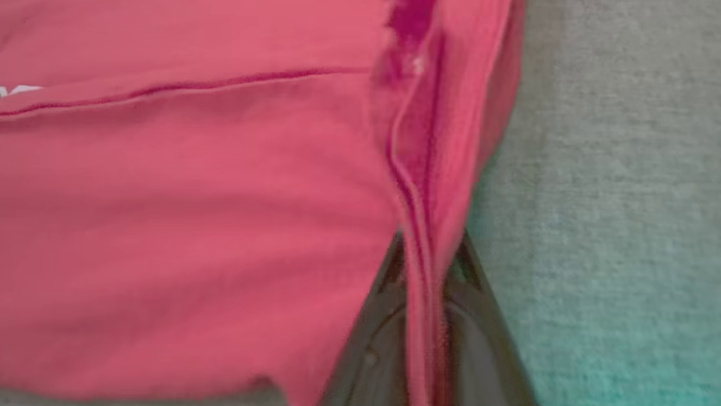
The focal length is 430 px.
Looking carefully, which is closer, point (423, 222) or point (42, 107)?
point (423, 222)

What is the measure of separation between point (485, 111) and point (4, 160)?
14.2 centimetres

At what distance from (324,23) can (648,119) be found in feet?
0.344

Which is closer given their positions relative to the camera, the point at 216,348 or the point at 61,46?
the point at 216,348

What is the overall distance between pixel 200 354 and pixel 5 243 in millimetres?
70

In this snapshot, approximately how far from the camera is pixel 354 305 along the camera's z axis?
9.0cm

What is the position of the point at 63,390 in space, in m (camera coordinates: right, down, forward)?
(-0.066, 0.042, 0.104)

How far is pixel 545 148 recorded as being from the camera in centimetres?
10.3

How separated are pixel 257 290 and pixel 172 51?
0.330ft

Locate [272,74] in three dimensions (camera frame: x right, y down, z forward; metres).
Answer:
(-0.025, -0.038, 0.129)

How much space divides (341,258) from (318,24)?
0.088m

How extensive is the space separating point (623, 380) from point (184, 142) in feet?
0.406

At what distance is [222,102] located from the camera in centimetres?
13.1

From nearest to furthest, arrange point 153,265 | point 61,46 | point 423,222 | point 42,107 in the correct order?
point 423,222
point 153,265
point 42,107
point 61,46

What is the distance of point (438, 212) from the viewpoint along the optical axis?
0.294 feet

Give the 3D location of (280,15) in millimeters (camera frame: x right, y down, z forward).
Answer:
(-28, -66, 155)

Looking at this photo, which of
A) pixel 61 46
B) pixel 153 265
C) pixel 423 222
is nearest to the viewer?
pixel 423 222

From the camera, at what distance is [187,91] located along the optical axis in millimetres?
134

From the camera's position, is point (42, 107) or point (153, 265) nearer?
point (153, 265)

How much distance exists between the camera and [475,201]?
3.97 inches

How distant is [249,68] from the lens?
0.133 m

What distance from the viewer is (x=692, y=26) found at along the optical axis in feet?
0.370

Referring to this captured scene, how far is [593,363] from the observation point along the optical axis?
78 mm
